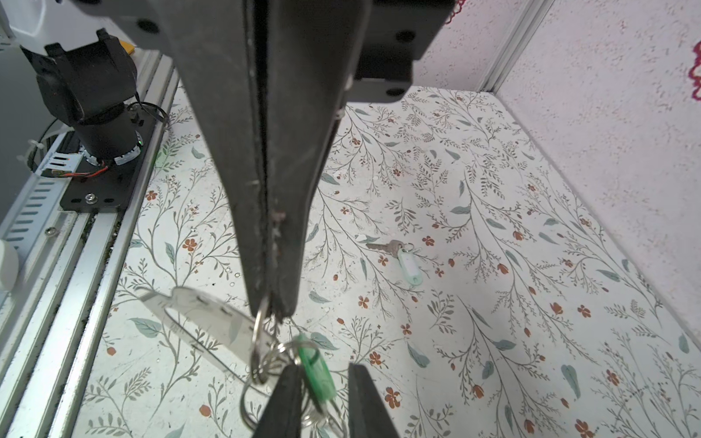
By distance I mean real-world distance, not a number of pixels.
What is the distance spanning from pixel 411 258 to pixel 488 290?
10.5 cm

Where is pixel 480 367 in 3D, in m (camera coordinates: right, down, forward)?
(0.140, 0.151, 0.335)

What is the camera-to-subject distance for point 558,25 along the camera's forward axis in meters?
0.636

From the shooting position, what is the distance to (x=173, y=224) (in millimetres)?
346

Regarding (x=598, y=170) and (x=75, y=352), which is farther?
(x=598, y=170)

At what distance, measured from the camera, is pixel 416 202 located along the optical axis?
0.462m

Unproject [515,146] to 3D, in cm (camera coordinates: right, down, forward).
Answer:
(32.9, -13.7, 62.0)

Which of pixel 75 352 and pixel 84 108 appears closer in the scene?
pixel 75 352

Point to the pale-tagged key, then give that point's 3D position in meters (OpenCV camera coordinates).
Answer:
(402, 257), at (0.066, 0.047, 0.393)

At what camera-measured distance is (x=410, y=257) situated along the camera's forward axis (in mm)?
396

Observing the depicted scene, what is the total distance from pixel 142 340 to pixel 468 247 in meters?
0.408

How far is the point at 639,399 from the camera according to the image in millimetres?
359

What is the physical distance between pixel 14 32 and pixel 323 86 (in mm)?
374

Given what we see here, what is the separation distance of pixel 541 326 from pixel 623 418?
0.102 meters

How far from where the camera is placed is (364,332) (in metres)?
0.325

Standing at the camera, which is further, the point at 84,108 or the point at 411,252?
the point at 411,252

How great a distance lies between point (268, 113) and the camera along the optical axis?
0.209 ft

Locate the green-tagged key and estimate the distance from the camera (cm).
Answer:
(318,370), 10.0 cm

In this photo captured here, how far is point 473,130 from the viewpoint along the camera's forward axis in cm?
62.3

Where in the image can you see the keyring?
(227, 322)
